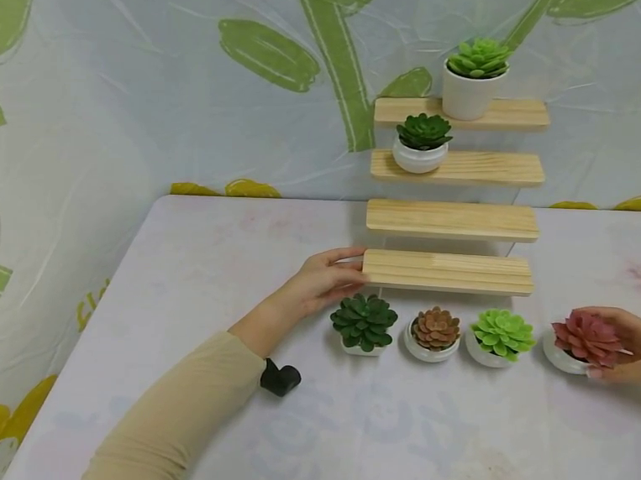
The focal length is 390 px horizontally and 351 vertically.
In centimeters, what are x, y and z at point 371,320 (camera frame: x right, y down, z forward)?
(5.5, 9.5, 41.9)

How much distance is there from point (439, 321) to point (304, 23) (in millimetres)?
385

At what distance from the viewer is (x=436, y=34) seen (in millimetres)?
429

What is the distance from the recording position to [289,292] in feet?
1.383

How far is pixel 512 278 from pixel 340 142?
11.94 inches

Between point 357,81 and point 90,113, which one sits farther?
point 90,113

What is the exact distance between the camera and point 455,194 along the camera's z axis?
2.025ft

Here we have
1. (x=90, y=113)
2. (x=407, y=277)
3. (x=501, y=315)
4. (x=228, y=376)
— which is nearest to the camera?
(x=228, y=376)

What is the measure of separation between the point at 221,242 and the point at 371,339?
30.1 centimetres

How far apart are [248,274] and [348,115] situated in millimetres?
278

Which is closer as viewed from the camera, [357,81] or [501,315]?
[501,315]

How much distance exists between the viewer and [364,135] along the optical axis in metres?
0.557

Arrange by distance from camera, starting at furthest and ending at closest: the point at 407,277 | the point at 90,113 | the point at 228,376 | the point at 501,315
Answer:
the point at 90,113, the point at 407,277, the point at 501,315, the point at 228,376

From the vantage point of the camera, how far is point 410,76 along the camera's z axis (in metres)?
0.476

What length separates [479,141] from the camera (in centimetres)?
53.4

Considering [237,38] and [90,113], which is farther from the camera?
[90,113]

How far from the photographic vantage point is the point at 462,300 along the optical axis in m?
0.496

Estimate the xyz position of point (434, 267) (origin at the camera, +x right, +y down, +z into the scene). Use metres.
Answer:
(0.139, 0.037, 0.476)

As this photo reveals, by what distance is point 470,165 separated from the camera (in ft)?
1.569

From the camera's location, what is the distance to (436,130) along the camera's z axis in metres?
0.429

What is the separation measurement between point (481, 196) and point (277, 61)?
375mm

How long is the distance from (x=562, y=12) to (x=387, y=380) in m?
0.462

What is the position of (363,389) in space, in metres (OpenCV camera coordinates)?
(0.048, 0.187, 0.441)
